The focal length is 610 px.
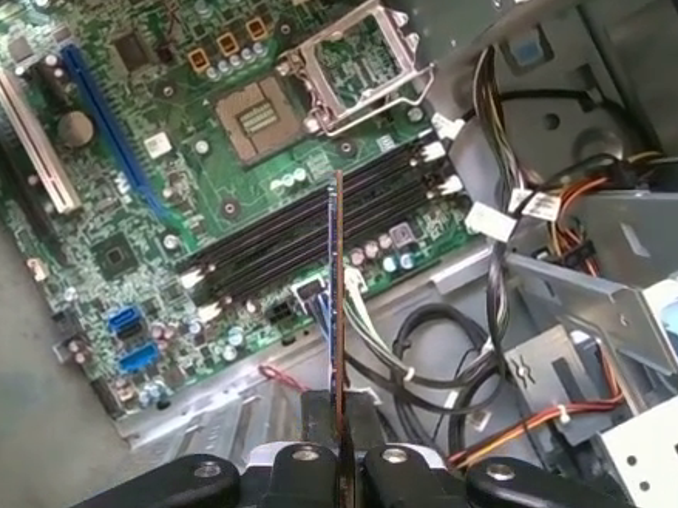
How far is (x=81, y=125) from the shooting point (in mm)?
330

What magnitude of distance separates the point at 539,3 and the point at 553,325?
16.6 centimetres

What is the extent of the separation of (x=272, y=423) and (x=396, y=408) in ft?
0.241

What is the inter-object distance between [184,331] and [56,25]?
0.623 feet

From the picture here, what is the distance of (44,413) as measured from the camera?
0.976 ft

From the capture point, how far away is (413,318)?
1.188 ft

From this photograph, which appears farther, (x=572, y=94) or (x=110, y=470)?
(x=572, y=94)

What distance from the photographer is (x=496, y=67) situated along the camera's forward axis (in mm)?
357

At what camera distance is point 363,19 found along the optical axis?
0.325m

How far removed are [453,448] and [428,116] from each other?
185mm

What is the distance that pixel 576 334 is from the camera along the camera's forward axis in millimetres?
322

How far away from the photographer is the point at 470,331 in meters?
0.368

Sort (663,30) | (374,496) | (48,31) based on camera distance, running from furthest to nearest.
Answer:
1. (48,31)
2. (663,30)
3. (374,496)

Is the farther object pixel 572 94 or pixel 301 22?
pixel 572 94

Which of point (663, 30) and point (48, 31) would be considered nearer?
point (663, 30)

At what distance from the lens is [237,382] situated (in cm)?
36.1

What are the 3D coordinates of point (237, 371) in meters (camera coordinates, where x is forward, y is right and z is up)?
(0.360, -0.060, -0.069)

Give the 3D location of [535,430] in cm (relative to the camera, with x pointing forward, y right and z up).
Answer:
(32.3, 9.9, -8.9)

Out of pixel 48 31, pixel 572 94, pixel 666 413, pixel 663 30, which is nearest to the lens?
pixel 666 413

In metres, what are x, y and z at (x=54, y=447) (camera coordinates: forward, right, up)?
(0.293, -0.139, -0.095)

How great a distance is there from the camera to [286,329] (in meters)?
0.355

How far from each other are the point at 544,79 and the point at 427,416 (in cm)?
20.9
